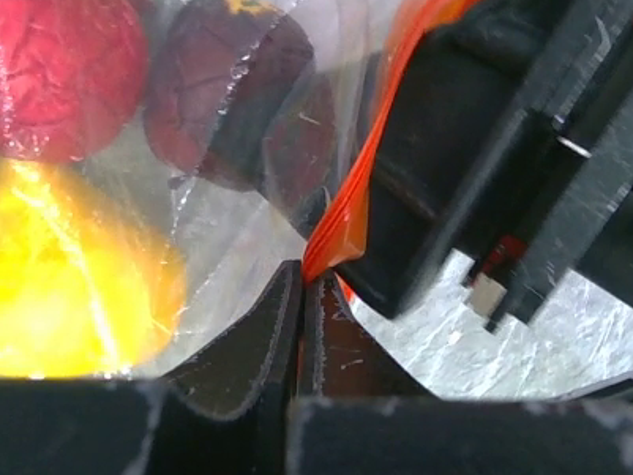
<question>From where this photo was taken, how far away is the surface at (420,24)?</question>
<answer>13.6 cm</answer>
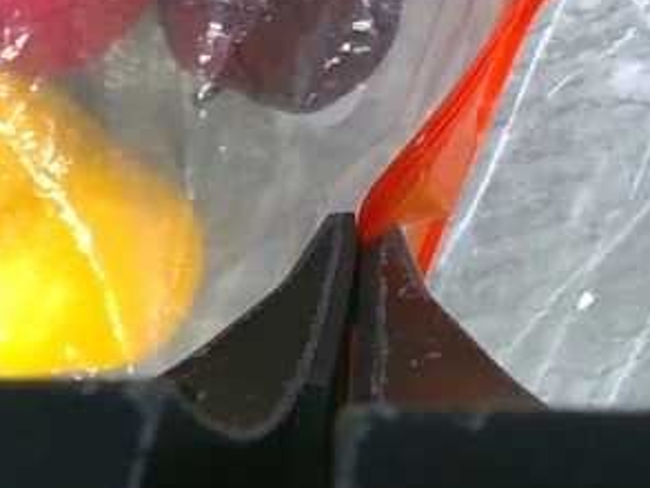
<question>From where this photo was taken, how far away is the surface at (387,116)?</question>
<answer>26.3 cm</answer>
